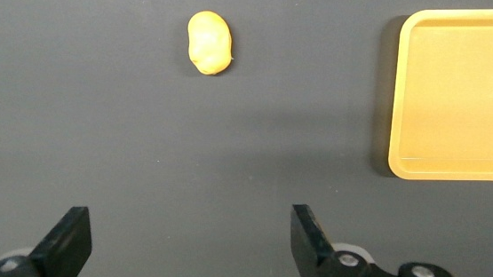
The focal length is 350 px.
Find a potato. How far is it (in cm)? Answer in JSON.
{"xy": [209, 32], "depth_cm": 50.5}
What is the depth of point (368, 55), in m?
0.540
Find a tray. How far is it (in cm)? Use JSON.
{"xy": [442, 134], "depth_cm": 55.4}
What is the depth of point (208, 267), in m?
0.626
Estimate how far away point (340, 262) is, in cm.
10.4
